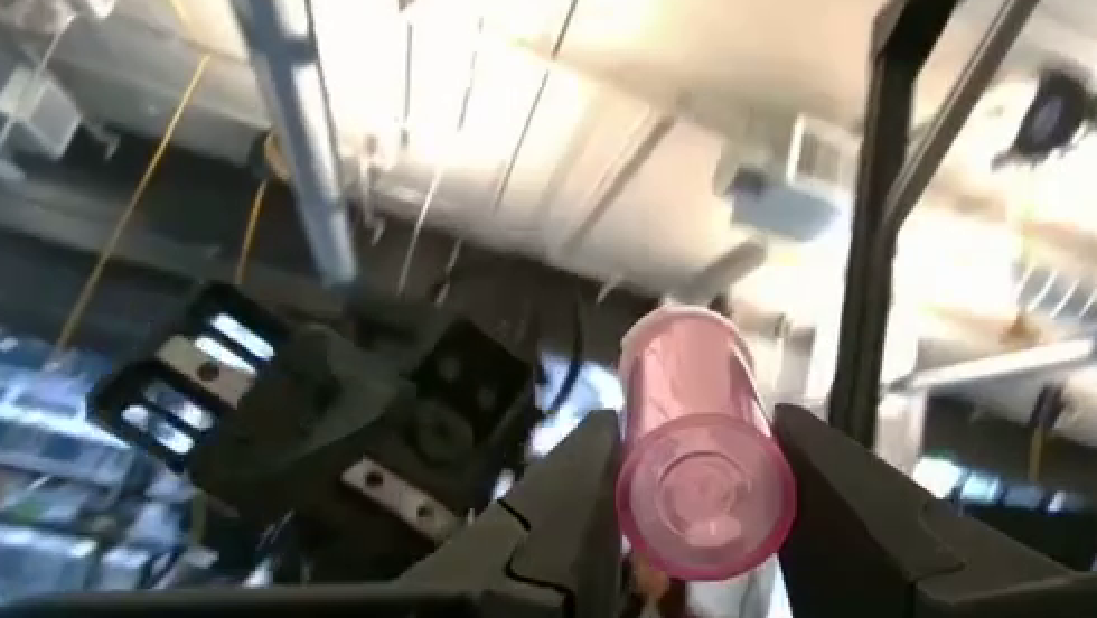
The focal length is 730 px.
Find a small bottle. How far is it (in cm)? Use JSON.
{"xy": [706, 478], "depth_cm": 8.8}
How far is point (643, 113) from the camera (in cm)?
313.9
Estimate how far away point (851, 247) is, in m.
0.66
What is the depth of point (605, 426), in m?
0.10
